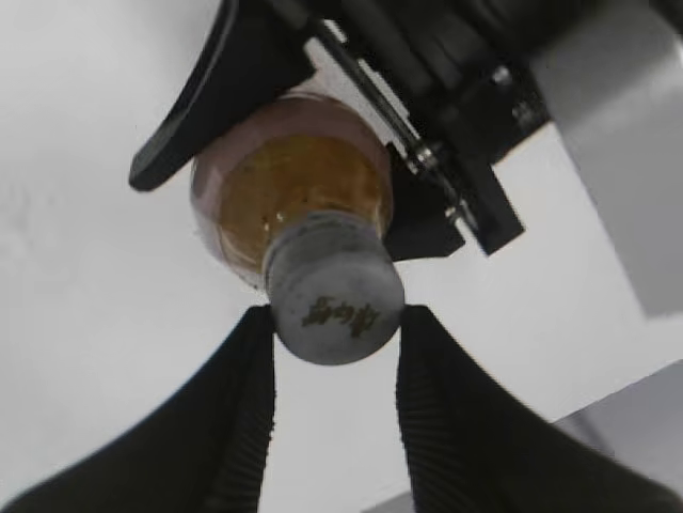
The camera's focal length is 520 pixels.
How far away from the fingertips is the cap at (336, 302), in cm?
approx. 1.9 centimeters
